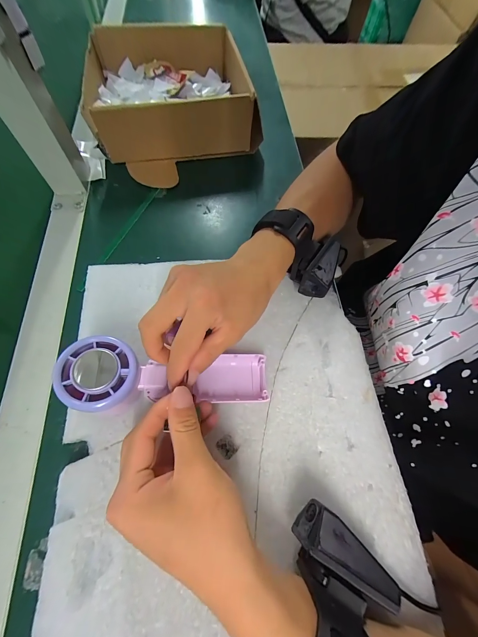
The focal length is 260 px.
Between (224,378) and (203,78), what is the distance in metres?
0.478

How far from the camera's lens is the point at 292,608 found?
14.1 centimetres

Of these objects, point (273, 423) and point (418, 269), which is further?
point (273, 423)

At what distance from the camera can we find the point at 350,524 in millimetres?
203

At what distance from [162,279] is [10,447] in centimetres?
19.9

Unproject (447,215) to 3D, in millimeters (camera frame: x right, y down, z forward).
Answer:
(143, -71, 178)

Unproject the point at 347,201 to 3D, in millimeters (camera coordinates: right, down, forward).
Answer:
(118, -128, 283)

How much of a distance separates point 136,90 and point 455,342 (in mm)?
505

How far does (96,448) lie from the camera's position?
216mm

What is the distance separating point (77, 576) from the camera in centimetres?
18.5

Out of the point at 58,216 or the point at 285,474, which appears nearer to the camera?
the point at 285,474

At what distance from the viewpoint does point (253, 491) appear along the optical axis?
0.210m

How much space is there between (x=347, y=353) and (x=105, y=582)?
0.875ft

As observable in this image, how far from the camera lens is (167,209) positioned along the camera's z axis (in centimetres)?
33.5

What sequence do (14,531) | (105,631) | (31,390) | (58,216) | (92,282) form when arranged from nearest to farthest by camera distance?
(105,631)
(14,531)
(31,390)
(92,282)
(58,216)

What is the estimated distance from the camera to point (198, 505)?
0.481 feet

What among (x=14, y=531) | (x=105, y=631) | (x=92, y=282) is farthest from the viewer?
(x=92, y=282)

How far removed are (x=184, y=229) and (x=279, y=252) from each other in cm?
14.6

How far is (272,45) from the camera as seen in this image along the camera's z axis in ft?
2.049

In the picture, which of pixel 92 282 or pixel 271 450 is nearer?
pixel 271 450

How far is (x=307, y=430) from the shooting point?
0.230 m

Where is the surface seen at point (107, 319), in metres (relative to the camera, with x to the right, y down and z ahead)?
(-0.136, 0.001, 0.267)

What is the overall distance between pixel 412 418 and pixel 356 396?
5.2cm
